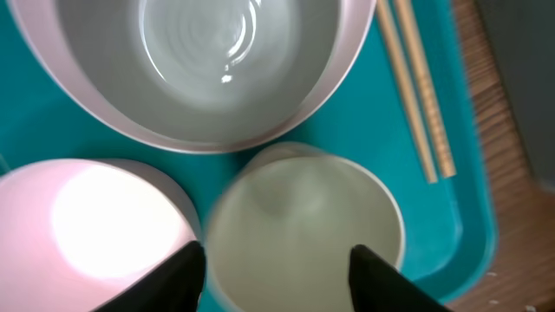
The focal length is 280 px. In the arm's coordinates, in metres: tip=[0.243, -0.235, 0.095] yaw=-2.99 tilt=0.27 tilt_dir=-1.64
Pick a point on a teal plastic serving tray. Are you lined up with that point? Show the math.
Teal plastic serving tray: pixel (357, 128)
Spot straight below the gripper: (270, 191)
Offset right in the image ≈ 0.058 m
Offset up in the image ≈ 0.034 m
Image right, in the arm's axes = (cos(yaw), sin(yaw)) = (cos(-2.99), sin(-2.99)) = (-0.989, -0.151)
Image up, in the arm's axes = (-sin(yaw), cos(yaw)) = (0.151, -0.989)
Move = offset right · image right + offset up · image up = 0.058 · (-0.989, -0.151) + 0.034 · (0.151, -0.989) = (-0.052, -0.042) m
Goal = tip + move = (0.243, -0.235) + (-0.052, -0.042) = (0.191, -0.277) m
Distance to move = √((-0.052)² + (-0.042)²) = 0.067 m
Lined up (within 0.02 m)? 0.067 ≥ 0.02, so no
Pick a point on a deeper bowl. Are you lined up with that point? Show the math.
Deeper bowl: pixel (83, 34)
Spot straight below the gripper: (270, 191)
Offset right in the image ≈ -0.083 m
Offset up in the image ≈ 0.080 m
Image right, in the arm's axes = (cos(yaw), sin(yaw)) = (cos(-2.99), sin(-2.99)) = (-0.989, -0.151)
Image up, in the arm's axes = (-sin(yaw), cos(yaw)) = (0.151, -0.989)
Move = offset right · image right + offset up · image up = -0.083 · (-0.989, -0.151) + 0.080 · (0.151, -0.989) = (0.094, -0.067) m
Goal = tip + move = (0.243, -0.235) + (0.094, -0.067) = (0.337, -0.302) m
Distance to move = √(0.094² + (-0.067)²) = 0.115 m
Lined up (within 0.02 m)? 0.115 ≥ 0.02, so no
